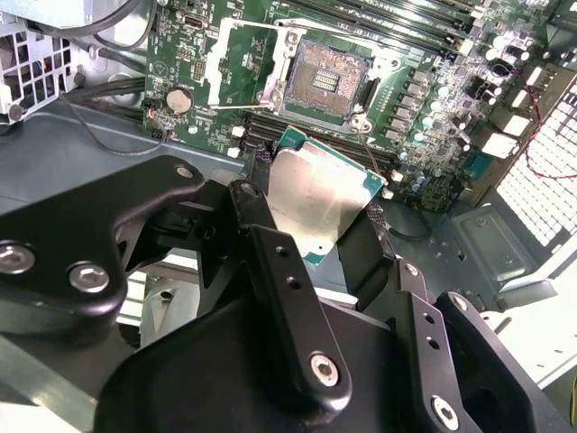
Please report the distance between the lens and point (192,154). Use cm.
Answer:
Roughly 32.3 centimetres
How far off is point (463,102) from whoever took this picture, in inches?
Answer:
Roughly 11.7 inches
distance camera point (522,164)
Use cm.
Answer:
Roughly 28.0 centimetres
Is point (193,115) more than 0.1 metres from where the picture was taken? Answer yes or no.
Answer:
Yes
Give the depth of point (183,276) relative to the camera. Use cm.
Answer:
Roughly 21.4 centimetres
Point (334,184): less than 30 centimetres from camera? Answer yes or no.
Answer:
Yes
